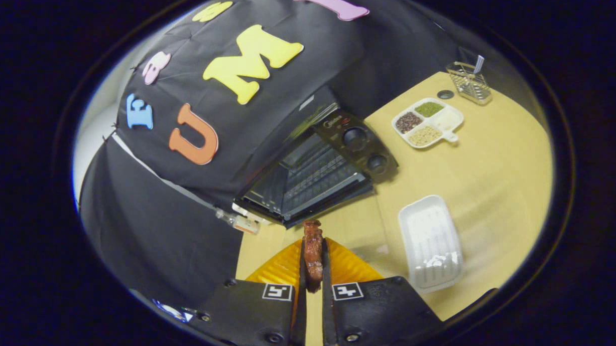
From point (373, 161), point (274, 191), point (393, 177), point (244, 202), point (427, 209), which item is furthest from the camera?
point (274, 191)

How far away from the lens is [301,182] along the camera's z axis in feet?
1.53

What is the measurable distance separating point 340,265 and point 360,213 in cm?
25.3

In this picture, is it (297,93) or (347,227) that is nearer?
(347,227)

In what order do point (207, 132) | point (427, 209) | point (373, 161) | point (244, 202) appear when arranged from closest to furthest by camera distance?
1. point (427, 209)
2. point (373, 161)
3. point (244, 202)
4. point (207, 132)

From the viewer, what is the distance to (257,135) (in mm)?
642

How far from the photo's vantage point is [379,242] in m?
0.24

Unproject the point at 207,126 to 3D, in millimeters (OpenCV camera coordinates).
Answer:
(-461, -247, 600)

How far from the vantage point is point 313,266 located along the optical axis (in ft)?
0.29

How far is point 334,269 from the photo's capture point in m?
0.08

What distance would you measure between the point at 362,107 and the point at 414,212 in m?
0.50

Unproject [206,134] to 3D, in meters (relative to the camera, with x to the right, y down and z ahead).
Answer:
(-0.476, -0.210, 0.622)

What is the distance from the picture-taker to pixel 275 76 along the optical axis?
493 millimetres

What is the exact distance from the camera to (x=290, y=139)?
27.2 centimetres

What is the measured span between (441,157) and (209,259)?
47.85 inches

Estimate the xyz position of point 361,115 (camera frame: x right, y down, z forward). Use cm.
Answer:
(20.6, -26.0, 57.3)

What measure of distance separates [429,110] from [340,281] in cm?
44.6

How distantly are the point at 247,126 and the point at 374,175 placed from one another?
0.55m

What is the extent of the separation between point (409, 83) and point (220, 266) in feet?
4.93

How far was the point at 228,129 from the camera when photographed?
61.9 cm

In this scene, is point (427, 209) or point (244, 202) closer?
point (427, 209)

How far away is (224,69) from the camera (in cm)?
45.1

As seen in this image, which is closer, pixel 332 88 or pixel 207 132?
pixel 332 88
